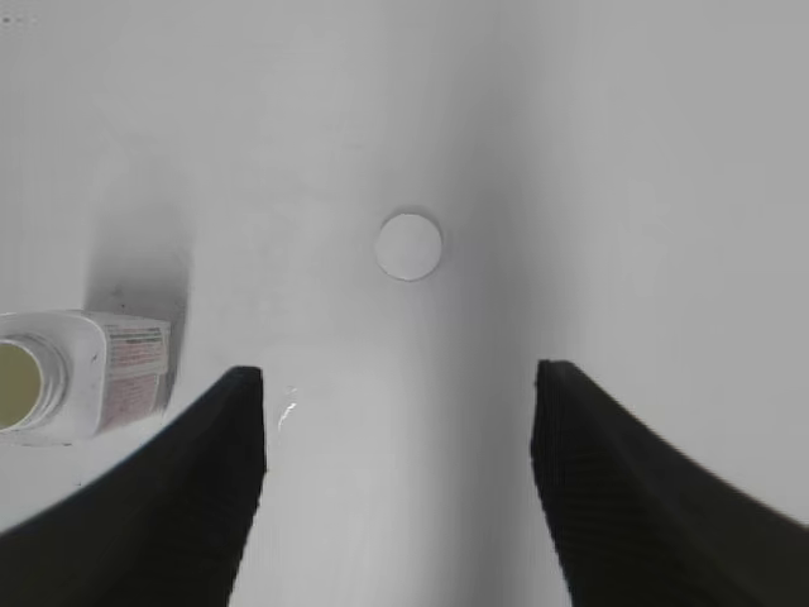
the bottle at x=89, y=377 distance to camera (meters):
0.265
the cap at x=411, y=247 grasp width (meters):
0.038
